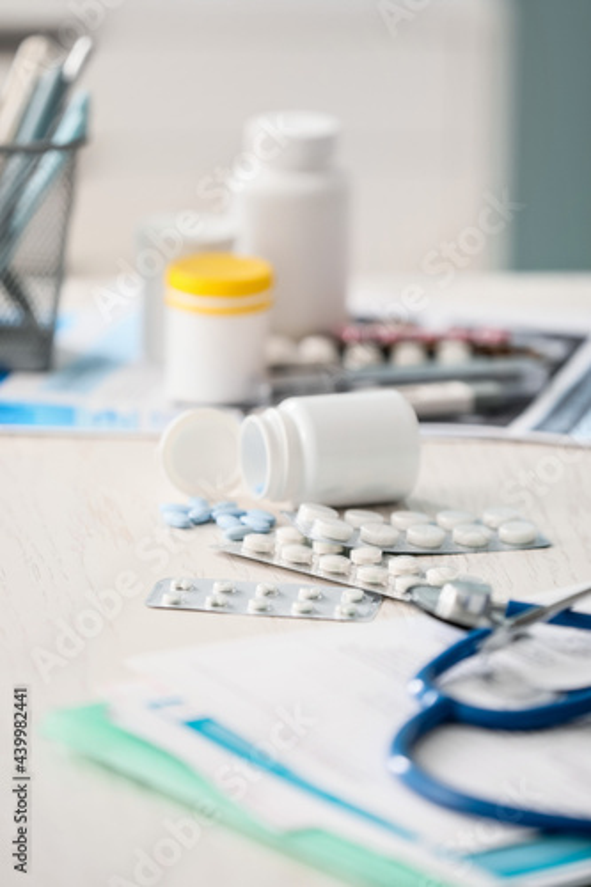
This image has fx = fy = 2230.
How wide do my fingers need to spread to hold the white jar with yellow lid located at (217, 327)? Roughly is fine. Don't use digits. Forty-two millimetres.
Measure longest side of the white bottle cap located at (291, 139). Roughly is fine. Don't use digits. Forty-one millimetres.
The plastic pill container located at (302, 455) — real length? Roughly is fine. Don't use digits. Ninety-five millimetres.
